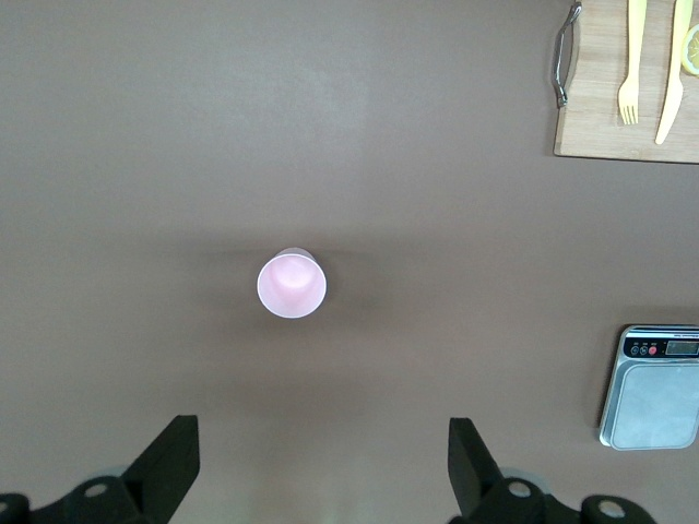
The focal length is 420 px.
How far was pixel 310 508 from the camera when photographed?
65.3cm

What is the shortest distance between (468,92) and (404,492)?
0.594m

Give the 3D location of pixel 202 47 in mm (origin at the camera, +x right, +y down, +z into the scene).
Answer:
(-171, -250, 479)

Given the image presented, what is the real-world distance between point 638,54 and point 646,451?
611 mm

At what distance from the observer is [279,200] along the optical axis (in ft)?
1.744

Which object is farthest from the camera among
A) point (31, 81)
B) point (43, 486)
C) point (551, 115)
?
point (43, 486)

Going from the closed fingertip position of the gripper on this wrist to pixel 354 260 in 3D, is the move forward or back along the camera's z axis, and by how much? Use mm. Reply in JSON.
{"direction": "forward", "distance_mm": 397}

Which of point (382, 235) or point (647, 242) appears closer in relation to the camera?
point (382, 235)

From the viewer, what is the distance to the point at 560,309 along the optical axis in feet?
2.009

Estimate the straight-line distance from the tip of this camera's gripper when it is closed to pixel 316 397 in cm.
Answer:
46.1

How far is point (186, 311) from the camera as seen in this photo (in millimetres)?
554

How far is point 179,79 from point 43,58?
0.476 feet

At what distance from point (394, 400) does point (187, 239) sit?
0.365m

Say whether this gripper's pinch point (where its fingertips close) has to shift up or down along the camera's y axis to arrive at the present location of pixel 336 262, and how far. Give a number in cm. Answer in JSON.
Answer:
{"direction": "up", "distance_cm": 6.8}

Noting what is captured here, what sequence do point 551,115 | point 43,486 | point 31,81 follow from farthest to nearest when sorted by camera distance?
point 43,486 > point 551,115 > point 31,81

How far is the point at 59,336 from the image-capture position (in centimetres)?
54.4

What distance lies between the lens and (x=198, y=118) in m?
0.498

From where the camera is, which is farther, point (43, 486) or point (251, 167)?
point (43, 486)

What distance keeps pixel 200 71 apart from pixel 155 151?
10.7 centimetres

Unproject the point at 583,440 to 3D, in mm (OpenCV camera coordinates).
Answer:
(372, 280, 676)

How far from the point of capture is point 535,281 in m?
0.597

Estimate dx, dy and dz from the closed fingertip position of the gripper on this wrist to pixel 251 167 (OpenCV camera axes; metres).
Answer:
(-0.114, -0.184, 0.354)

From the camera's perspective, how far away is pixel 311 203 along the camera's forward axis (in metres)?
0.537

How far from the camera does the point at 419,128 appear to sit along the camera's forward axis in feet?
1.731

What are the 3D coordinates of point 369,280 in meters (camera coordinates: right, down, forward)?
(0.023, 0.018, 0.571)

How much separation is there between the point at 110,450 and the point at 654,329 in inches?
31.74

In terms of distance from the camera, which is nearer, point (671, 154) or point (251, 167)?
point (251, 167)
